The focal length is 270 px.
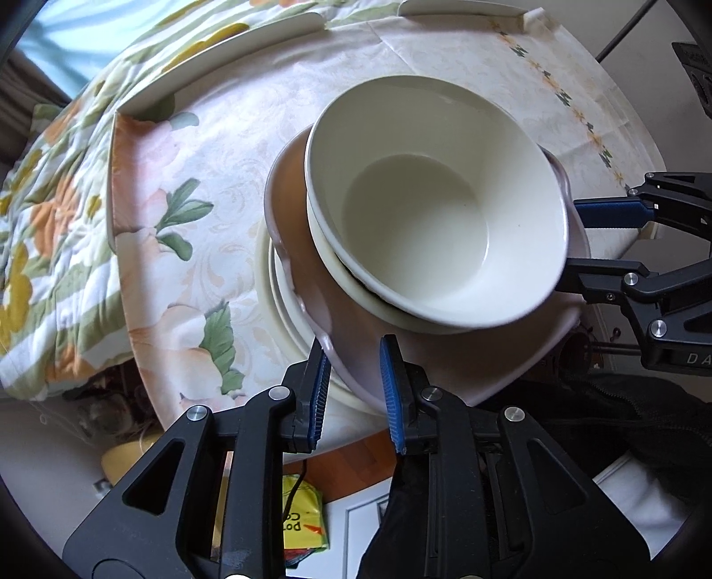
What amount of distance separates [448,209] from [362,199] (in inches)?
1.58

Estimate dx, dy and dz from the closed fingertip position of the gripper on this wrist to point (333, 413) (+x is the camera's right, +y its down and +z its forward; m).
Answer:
(-0.014, 0.060, 0.038)

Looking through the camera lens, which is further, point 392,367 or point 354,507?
point 354,507

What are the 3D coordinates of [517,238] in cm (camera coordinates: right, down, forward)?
(7.4, -1.6, 10.8)

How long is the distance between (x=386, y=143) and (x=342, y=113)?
0.03 metres

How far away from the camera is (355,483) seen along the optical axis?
0.84 metres

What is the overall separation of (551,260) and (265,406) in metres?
0.12

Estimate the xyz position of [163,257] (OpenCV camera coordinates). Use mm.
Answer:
(-155, -14, 184)

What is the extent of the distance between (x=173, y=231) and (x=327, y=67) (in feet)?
0.70

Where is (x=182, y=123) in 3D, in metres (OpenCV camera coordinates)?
(-0.176, -0.153, 0.206)

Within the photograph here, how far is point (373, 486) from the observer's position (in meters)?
0.84

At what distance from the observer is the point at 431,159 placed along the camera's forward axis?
117mm

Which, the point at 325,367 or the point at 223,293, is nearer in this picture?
the point at 325,367

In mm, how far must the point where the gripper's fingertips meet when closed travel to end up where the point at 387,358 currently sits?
39

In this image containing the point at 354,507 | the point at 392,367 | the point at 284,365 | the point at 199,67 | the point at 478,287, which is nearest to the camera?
the point at 392,367

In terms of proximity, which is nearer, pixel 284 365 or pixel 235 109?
pixel 284 365

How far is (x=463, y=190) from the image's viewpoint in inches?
4.72

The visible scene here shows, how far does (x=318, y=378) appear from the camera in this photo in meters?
0.09

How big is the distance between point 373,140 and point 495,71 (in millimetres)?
276

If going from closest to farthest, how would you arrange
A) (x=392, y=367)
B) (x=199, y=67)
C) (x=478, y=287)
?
(x=392, y=367) < (x=478, y=287) < (x=199, y=67)

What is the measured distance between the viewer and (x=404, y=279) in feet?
0.36

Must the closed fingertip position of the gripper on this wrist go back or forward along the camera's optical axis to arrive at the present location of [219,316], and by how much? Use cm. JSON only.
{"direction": "forward", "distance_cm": 4.8}

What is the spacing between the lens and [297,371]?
0.09 m

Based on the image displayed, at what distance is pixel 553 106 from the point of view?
22.4 cm

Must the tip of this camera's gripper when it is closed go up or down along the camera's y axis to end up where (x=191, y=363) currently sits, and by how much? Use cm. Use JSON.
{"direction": "down", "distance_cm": 3.3}

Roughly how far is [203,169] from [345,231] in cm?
17.0

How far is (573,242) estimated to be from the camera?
0.368 ft
